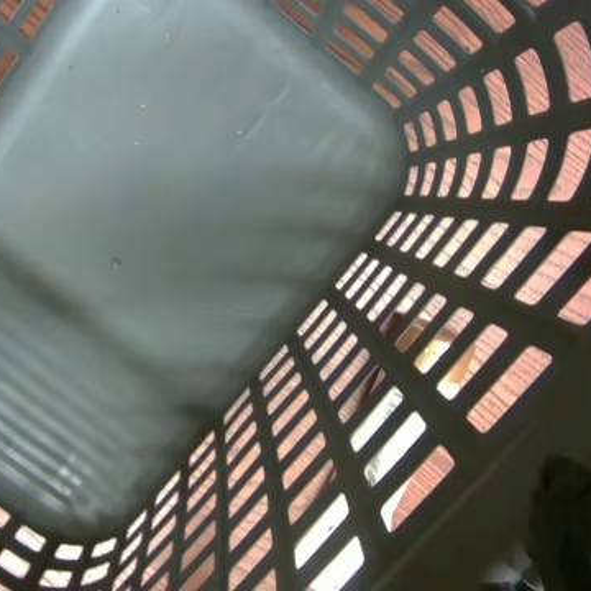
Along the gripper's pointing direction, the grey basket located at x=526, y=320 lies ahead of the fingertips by sixty-four millimetres.
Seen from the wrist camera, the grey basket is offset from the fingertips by eighty-three millimetres to the right.
